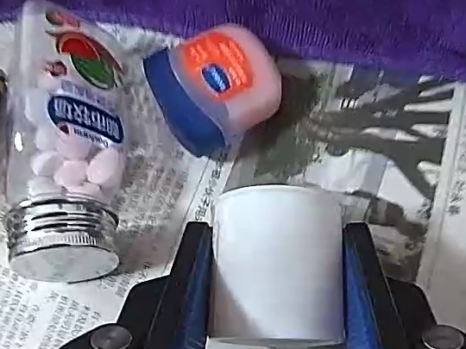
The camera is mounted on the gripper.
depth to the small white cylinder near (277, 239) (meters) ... 0.10
